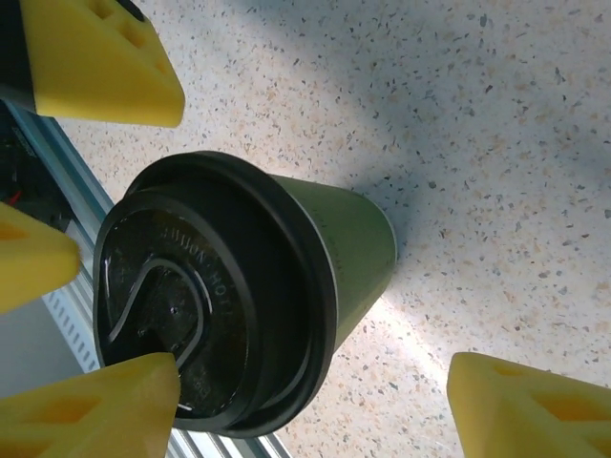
**Please report the distance between the lens and the cup at <358, 248>. Give it in cm.**
13.7 centimetres.

**Please estimate how far the spot at <186, 242> lies from the cup at <358, 248>. Give it in cm.**
6.4 centimetres.

**Which is closer to the camera if you compare the spot at <16, 260> and the spot at <186, 242>?**
The spot at <16, 260>.

**Estimate the real-world distance between the spot at <371, 168> and the spot at <111, 150>. Give it in cm.**
22.8 centimetres.

**Depth reading at the spot at <111, 150>, in cm?**
30.8 centimetres.

**Between the spot at <371, 168> and the spot at <555, 331>, which is at greater depth?**
The spot at <371, 168>.

